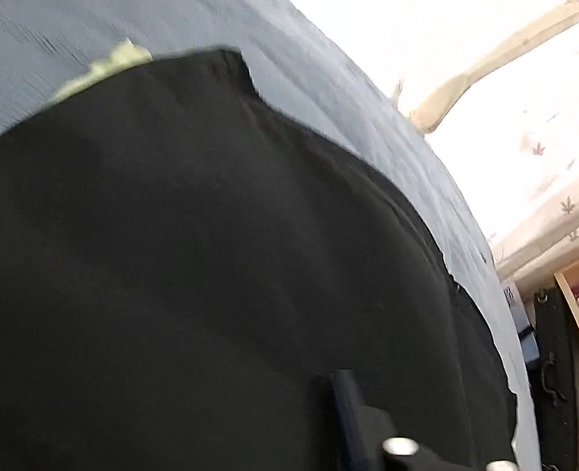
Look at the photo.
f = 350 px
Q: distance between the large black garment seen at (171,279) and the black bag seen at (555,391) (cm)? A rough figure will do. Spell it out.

one hundred twenty-five centimetres

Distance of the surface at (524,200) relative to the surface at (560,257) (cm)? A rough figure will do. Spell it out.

thirty-three centimetres

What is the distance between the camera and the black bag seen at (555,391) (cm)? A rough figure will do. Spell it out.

eighty centimetres

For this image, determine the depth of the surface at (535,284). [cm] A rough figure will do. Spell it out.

one hundred twenty centimetres

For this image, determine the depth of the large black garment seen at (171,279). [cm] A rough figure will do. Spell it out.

ten centimetres

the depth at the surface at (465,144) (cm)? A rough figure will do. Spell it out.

one hundred nine centimetres

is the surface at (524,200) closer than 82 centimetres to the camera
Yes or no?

no

